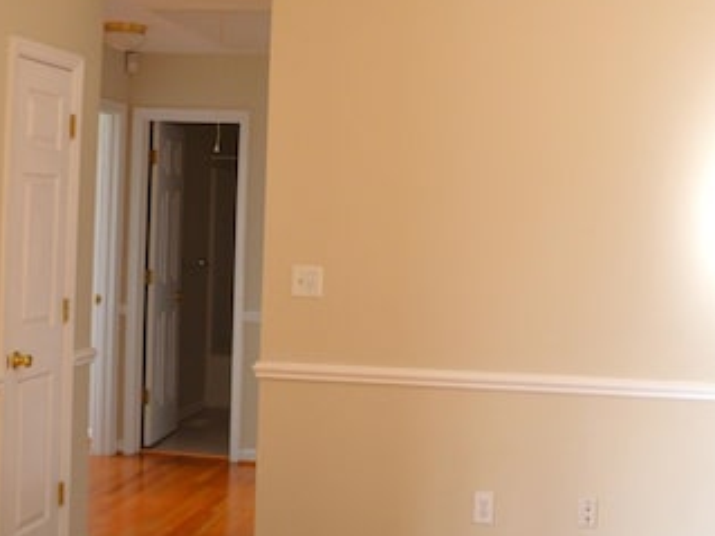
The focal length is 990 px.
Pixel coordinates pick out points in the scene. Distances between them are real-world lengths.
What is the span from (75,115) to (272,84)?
83 cm

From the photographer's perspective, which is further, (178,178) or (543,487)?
(178,178)

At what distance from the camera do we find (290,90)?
4.14 meters

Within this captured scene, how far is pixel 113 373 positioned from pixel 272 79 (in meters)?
2.95

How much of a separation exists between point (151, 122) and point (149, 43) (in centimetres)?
56

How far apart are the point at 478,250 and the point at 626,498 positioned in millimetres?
1159

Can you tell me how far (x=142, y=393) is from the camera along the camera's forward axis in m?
6.54

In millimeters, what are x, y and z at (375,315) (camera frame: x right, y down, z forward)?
(77, 192, 4110)

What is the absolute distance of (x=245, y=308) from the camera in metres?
6.15

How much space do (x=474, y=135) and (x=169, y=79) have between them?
2932mm

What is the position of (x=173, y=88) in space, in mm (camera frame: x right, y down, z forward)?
(-1164, -1145, 6310)

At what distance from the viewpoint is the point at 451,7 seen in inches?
157

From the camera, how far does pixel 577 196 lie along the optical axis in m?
3.94

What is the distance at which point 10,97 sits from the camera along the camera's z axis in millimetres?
3731

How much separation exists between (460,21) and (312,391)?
5.42 feet

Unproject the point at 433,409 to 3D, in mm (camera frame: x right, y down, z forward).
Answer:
(316, 576, 4080)

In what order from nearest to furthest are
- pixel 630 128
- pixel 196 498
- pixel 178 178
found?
pixel 630 128 < pixel 196 498 < pixel 178 178

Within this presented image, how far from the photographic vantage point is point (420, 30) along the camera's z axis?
4.02 m

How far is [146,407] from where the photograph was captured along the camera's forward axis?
658 centimetres

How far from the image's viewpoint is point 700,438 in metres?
3.90

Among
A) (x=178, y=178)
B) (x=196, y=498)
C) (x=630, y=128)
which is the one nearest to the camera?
(x=630, y=128)

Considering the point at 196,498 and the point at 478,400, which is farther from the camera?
the point at 196,498

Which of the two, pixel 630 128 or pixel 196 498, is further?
pixel 196 498
